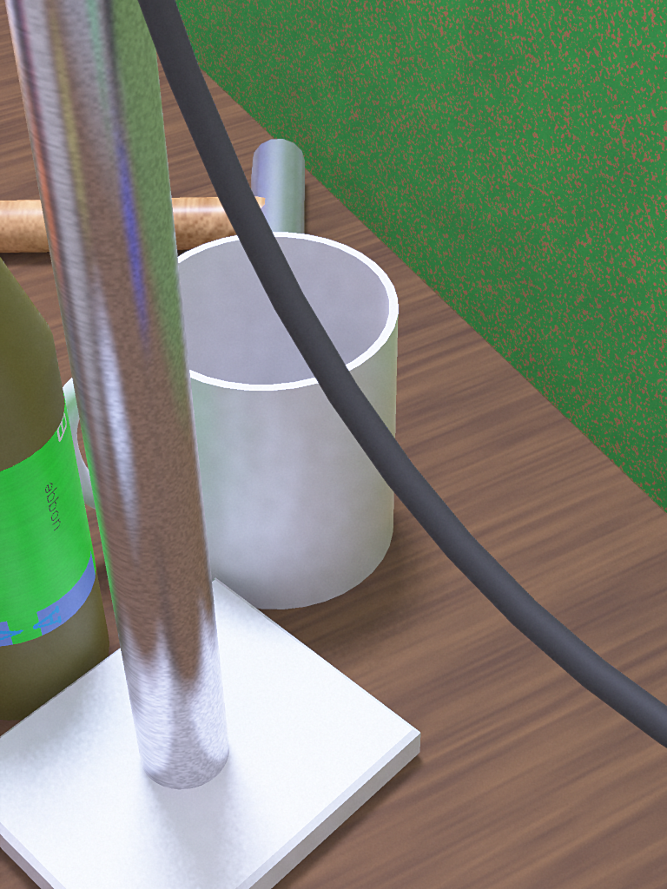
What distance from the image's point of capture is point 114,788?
17.87 inches

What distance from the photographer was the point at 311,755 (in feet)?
1.517

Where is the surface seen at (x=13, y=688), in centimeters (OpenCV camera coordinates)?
(-10.8, 8.2, 48.1)

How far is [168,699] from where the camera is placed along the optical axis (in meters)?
0.422

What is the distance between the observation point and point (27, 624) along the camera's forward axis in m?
0.462

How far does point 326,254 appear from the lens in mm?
518

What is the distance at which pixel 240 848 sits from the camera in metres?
0.438

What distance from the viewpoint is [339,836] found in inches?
18.01

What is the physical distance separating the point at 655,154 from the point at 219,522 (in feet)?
0.763

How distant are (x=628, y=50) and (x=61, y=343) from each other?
0.905ft

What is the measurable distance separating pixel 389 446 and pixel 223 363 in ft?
0.883

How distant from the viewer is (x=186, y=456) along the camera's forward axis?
1.197ft

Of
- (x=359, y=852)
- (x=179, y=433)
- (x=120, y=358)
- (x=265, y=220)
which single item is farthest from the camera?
(x=359, y=852)

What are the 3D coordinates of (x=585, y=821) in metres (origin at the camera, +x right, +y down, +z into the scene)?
(0.081, 0.122, 0.460)

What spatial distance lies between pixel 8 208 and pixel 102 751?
12.33 inches

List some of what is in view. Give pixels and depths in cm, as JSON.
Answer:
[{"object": "mug", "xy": [285, 438], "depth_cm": 47.0}]

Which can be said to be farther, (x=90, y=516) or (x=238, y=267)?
(x=90, y=516)

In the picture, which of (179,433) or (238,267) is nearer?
(179,433)
